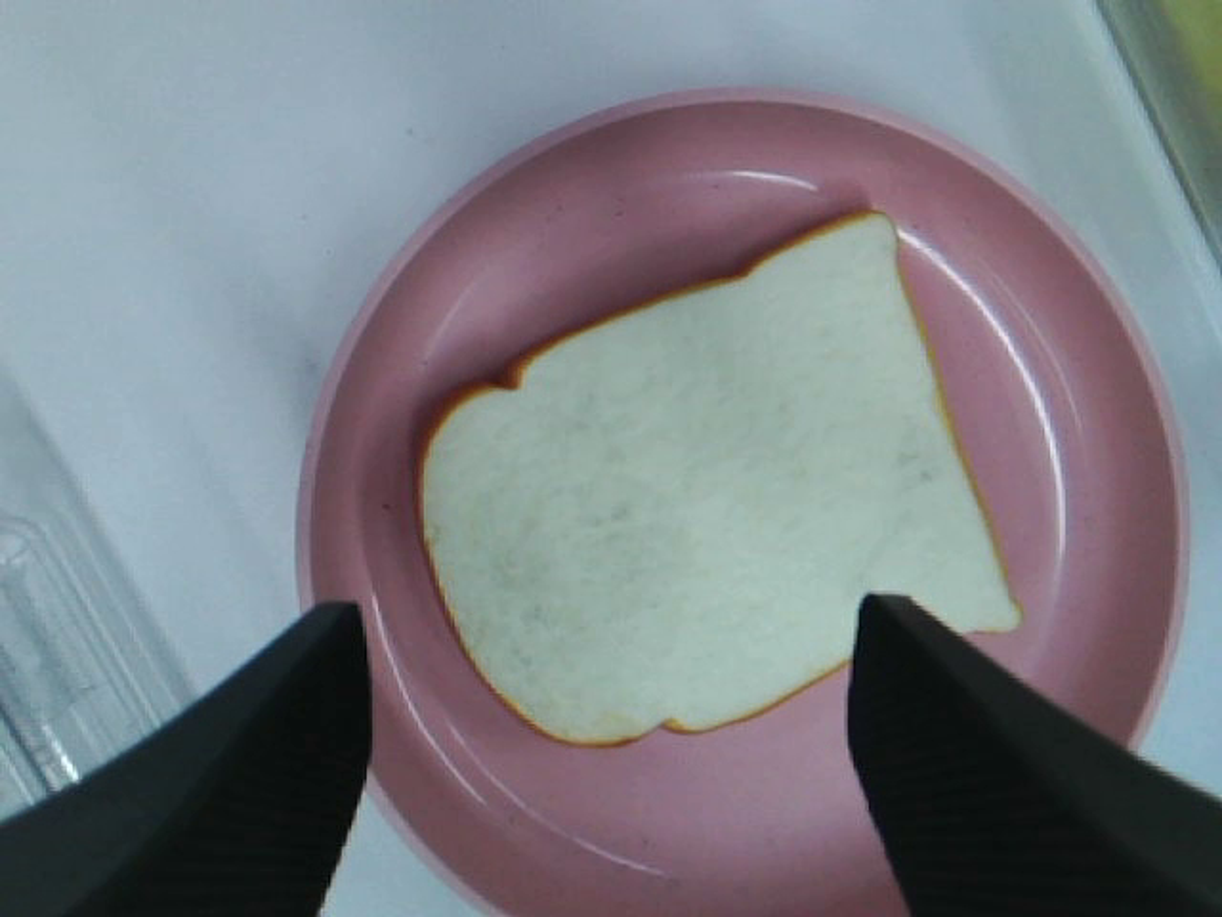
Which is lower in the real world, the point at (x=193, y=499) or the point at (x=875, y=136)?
the point at (x=193, y=499)

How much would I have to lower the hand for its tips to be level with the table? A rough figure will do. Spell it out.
one hundred twenty-five millimetres

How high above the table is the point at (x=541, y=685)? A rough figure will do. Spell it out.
twenty-four millimetres

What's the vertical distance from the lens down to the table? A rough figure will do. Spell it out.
two hundred forty-five millimetres

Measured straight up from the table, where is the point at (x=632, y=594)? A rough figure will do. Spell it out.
twenty-six millimetres

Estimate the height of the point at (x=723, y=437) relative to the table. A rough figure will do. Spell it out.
thirty millimetres

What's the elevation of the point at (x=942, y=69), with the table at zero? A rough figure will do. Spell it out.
zero millimetres

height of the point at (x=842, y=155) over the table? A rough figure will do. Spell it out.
twenty-three millimetres

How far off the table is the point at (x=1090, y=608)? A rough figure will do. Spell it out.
sixteen millimetres

